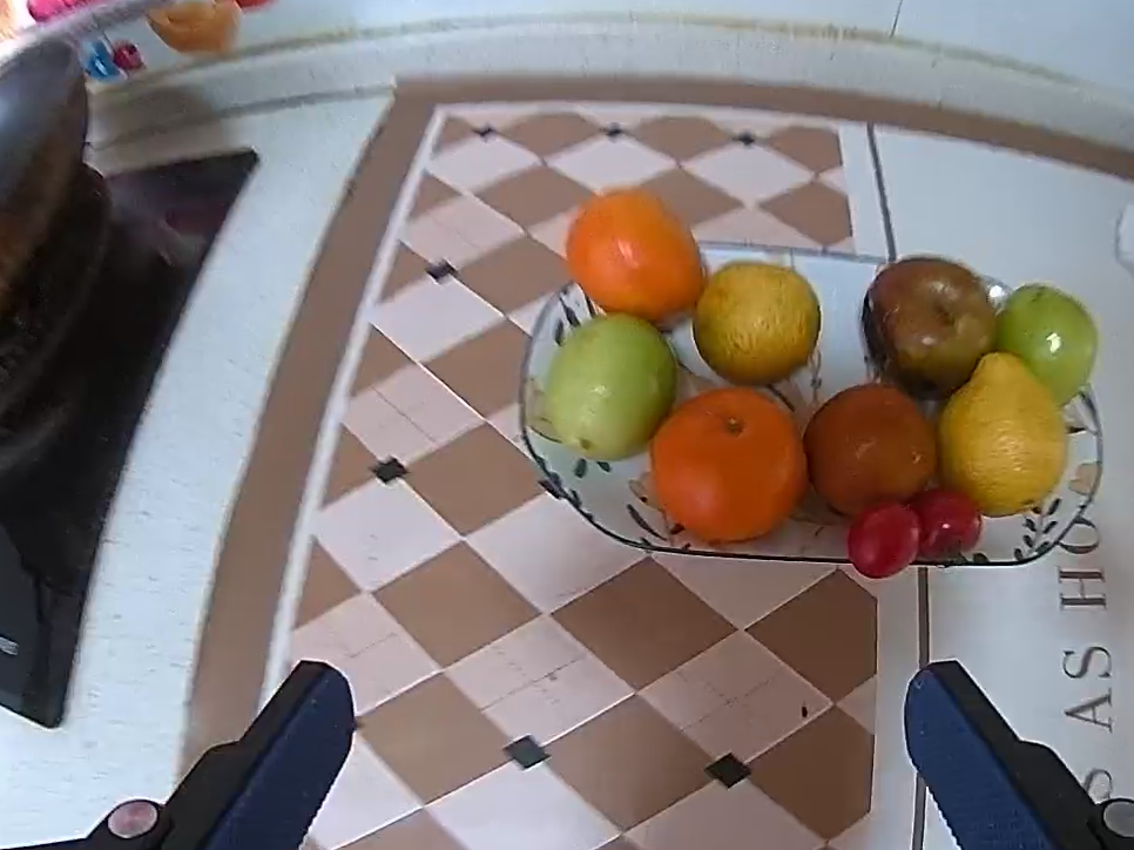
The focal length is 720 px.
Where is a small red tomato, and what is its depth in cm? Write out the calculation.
Pixel: (884, 541)
Edges: (883, 504), (883, 577)
Span in the image = 577 - 504 = 73 px
Actual span ≈ 2.8 cm
Depth = focal length * actual span / span in the image = 720 * 2.8 / 73 = 27.6 cm
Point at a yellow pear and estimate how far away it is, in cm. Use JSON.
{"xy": [1001, 424], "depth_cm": 26.0}
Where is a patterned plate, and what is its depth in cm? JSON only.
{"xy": [609, 493], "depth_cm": 30.7}
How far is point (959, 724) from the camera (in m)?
0.094
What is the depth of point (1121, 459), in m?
0.320
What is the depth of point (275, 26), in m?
0.411
